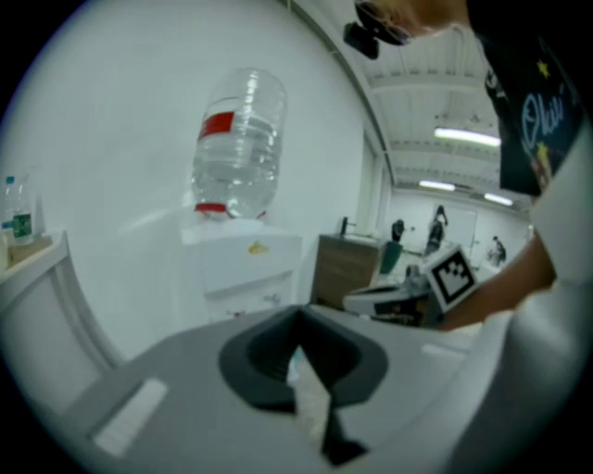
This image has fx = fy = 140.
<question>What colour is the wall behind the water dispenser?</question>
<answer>The wall is white.</answer>
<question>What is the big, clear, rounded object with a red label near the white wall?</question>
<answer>It is a large plastic water bottle sitting upside down on a water dispenser.</answer>
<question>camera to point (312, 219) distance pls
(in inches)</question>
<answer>41</answer>
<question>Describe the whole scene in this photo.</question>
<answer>A fisheye view shows a bright indoor room with white walls and strip lights on the ceiling. A water dispenser with a large clear bottle stands by the wall, and a person in a dark top leans in on the right near a black-and-white square marker. A grey surface with a dark opening fills the foreground, and other people can be seen in the background.</answer>
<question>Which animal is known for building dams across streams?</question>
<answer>The beaver</answer>
